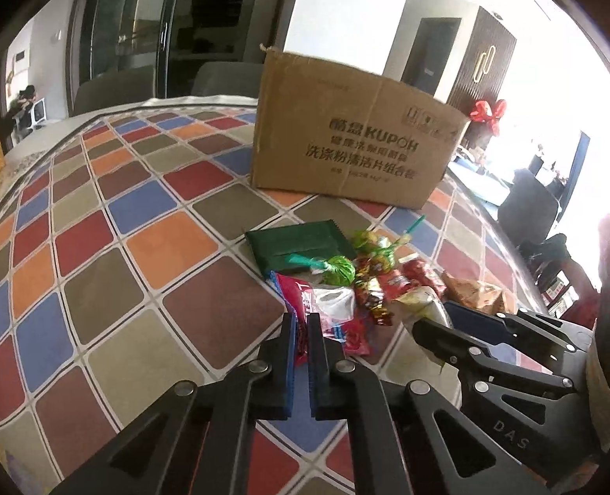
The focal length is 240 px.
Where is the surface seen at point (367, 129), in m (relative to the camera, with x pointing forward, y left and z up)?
(0.209, -0.061, 0.115)

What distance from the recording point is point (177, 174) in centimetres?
25.3

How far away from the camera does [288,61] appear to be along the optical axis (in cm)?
15.3

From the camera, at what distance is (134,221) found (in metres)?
0.190

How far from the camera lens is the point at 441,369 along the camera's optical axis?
0.152 metres

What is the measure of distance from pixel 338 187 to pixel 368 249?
0.284 feet

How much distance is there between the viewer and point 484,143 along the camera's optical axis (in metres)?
1.973

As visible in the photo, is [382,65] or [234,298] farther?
[382,65]

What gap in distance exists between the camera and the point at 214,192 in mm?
240

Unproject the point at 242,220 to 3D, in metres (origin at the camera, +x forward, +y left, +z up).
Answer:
(0.219, 0.059, 0.026)

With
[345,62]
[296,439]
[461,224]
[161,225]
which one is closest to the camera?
[296,439]

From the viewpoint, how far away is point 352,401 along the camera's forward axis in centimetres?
6.1

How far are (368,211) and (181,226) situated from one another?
203 mm

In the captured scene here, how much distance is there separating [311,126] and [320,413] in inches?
8.51

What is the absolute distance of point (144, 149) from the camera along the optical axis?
0.286 m

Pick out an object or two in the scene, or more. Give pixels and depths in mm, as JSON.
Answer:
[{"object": "pink-red snack packet", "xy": [326, 305], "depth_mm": 142}, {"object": "cardboard box", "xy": [354, 146], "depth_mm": 223}, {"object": "checkered tablecloth", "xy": [107, 266], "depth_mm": 150}]

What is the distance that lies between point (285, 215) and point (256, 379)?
0.184 metres
